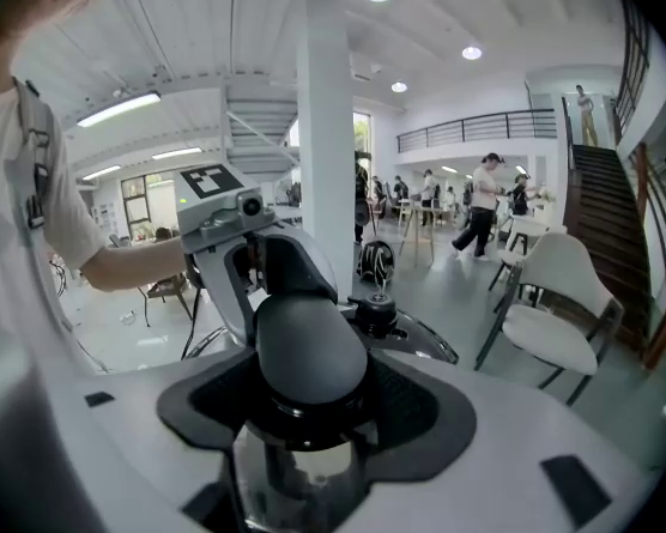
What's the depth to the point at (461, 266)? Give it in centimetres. Approximately 238.3 centimetres.
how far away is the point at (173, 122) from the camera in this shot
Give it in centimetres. Approximately 208.1 centimetres.
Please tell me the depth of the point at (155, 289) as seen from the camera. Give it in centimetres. Approximately 143.7 centimetres.
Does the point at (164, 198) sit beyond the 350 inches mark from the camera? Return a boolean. False
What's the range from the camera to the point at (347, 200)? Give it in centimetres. Approximately 95.1 centimetres.
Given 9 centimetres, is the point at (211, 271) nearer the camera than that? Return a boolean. False
